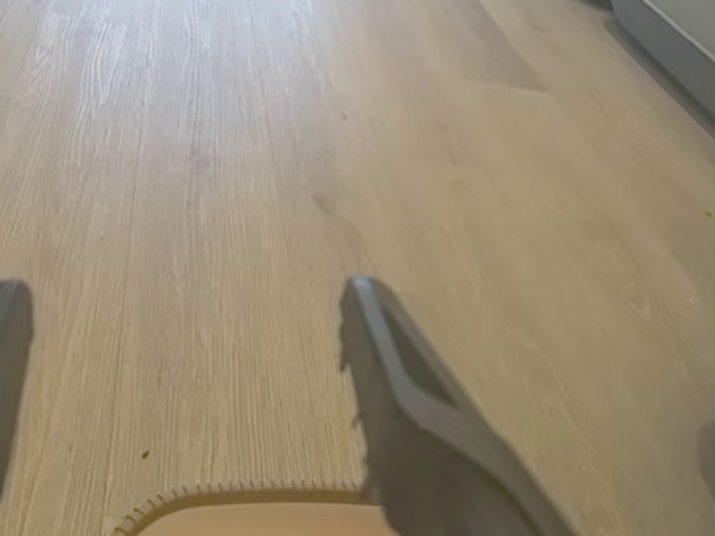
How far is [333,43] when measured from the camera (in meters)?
1.44

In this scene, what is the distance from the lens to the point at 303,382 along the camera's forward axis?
777 millimetres

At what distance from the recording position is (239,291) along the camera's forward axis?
2.779ft

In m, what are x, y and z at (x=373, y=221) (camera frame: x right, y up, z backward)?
(0.017, 0.061, -1.023)

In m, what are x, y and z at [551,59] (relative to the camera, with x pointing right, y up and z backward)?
(0.389, 0.430, -1.661)

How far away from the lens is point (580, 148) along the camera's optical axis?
1361 millimetres

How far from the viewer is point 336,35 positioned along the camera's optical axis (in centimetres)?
148.3

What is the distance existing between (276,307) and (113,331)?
0.18 meters

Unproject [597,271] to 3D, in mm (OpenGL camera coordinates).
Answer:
(303, -1, -1080)

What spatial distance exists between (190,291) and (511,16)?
1272 millimetres

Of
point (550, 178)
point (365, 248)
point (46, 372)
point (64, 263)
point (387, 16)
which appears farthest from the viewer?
point (387, 16)

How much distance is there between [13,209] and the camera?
2.745 ft

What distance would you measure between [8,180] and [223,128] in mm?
337

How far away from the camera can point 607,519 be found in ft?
2.51

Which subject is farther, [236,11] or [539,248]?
[236,11]

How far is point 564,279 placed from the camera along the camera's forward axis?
1.05 m

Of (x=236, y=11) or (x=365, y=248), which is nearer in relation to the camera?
(x=365, y=248)

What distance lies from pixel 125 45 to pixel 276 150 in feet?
1.18

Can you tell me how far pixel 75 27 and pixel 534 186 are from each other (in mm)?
779

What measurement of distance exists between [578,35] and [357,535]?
154.4cm

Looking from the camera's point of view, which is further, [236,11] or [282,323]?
[236,11]

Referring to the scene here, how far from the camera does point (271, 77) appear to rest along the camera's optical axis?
1.27 meters

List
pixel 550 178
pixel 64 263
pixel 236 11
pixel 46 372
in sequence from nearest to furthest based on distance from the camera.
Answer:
1. pixel 46 372
2. pixel 64 263
3. pixel 550 178
4. pixel 236 11
